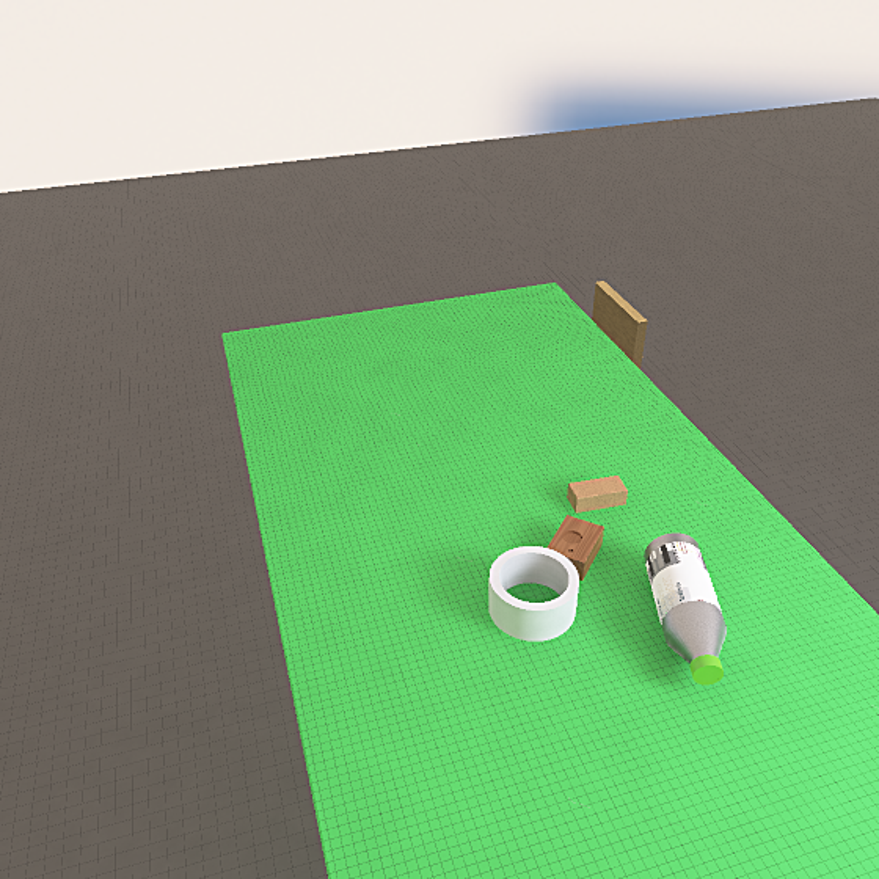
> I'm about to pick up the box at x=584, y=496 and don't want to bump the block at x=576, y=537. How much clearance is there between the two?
0.040 meters
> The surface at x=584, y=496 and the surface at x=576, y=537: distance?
0.078 meters
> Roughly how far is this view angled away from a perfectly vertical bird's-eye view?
54 degrees
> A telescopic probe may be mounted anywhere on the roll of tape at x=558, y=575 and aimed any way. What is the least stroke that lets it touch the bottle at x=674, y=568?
0.082 meters
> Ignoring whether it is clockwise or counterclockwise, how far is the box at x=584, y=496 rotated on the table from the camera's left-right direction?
13 degrees
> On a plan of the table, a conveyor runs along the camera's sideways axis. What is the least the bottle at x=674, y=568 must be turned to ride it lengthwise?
89 degrees
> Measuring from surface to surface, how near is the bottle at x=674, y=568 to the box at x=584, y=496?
0.118 meters
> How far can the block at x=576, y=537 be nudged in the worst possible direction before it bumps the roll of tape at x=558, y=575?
0.015 meters
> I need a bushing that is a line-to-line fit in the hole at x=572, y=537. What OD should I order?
0.023 meters
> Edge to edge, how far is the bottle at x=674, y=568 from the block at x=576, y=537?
0.056 meters
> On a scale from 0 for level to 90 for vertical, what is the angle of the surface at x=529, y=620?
90 degrees
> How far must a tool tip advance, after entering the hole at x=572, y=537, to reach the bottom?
0.004 meters
